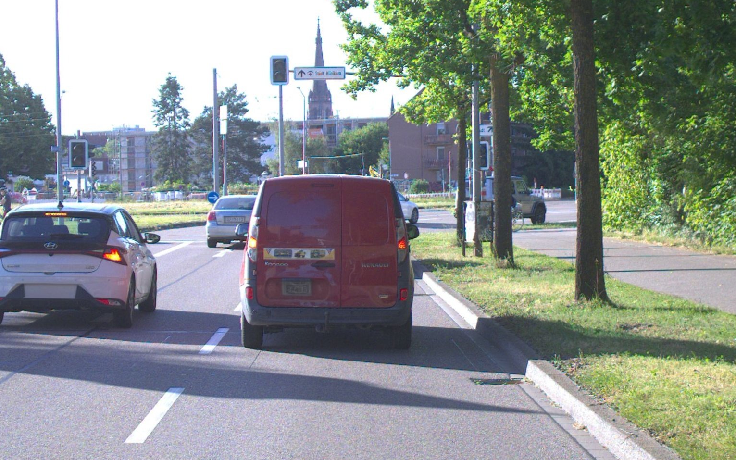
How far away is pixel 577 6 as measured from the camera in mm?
20598

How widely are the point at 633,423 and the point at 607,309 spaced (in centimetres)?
960

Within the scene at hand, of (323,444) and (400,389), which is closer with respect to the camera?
(323,444)

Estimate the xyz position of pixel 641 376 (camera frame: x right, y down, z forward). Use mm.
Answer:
(2126, 1133, 12849)

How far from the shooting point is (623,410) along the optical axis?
36.7ft

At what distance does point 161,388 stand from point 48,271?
493 centimetres

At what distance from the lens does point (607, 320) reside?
18894mm

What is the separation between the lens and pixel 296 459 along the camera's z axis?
9.87 meters

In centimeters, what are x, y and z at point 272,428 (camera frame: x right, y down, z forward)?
(-65, 135, 1123)

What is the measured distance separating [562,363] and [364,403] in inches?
99.0

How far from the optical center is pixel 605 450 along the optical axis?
408 inches

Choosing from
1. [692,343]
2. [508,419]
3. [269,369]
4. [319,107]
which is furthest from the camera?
[319,107]

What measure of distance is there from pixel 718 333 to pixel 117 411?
7.72 meters

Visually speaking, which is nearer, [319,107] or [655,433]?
[655,433]

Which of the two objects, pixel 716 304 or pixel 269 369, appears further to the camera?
pixel 716 304

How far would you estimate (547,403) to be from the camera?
42.1 feet

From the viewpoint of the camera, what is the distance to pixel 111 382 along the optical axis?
13.8 metres

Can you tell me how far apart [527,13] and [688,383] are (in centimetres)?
895

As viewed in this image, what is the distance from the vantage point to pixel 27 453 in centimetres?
1011

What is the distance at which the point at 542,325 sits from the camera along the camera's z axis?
18253mm

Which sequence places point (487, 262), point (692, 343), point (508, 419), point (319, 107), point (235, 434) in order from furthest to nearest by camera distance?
point (319, 107) → point (487, 262) → point (692, 343) → point (508, 419) → point (235, 434)

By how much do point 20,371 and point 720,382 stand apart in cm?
607

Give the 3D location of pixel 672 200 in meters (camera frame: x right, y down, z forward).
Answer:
(7.52, -0.72, 40.74)
